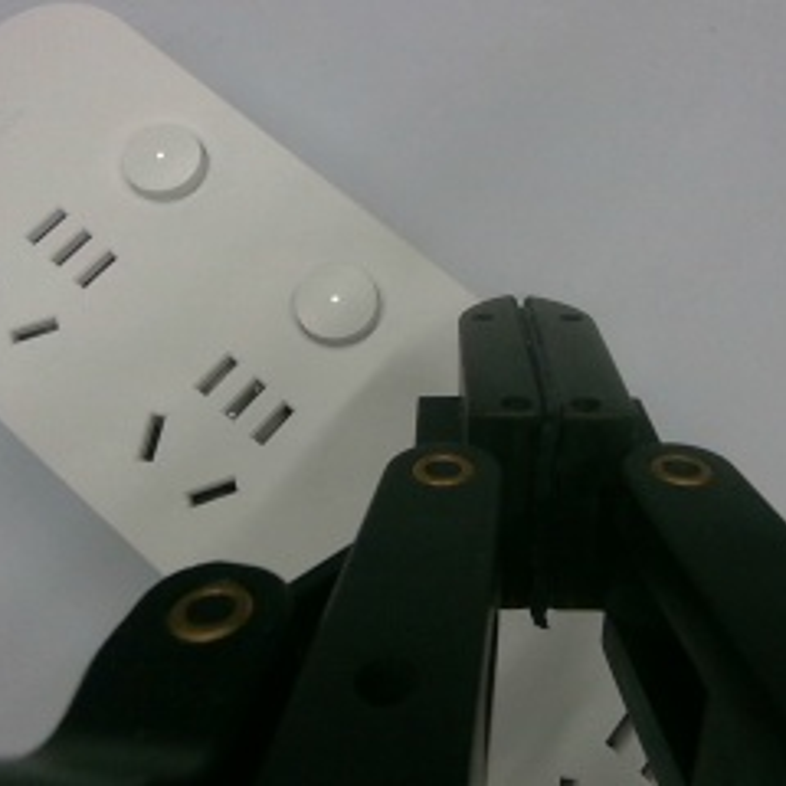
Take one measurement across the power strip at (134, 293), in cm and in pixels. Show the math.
Physical span ≈ 6.7 cm
Edges: (21, 438), (260, 134)
Span in pixels = sqrt((260 - 21)^2 + (438 - 134)^2) = 387 px
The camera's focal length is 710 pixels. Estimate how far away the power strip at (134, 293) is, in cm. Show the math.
Depth = focal length * physical span / span in pixels = 710 * 6.7 / 387 = 12.3 cm
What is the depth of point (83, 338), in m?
0.119
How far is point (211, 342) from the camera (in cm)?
12.0
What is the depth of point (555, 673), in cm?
10.7
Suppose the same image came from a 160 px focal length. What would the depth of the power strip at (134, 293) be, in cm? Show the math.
Depth = focal length * physical span / span in pixels = 160 * 6.7 / 387 = 2.8 cm
